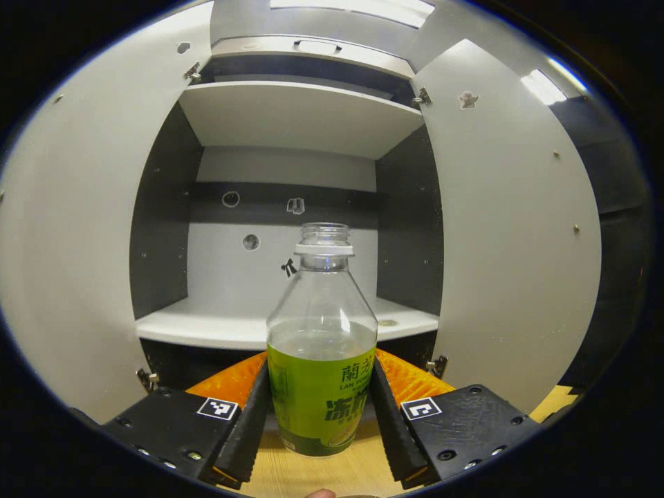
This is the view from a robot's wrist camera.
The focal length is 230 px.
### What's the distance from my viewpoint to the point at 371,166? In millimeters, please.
574 millimeters.

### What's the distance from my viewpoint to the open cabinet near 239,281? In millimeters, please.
474 millimeters.

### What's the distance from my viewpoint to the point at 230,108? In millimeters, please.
307 millimeters.

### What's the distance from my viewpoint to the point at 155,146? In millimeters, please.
200 millimeters.

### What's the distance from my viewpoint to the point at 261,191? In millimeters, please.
485 millimeters.

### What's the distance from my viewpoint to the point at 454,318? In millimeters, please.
289 millimeters.

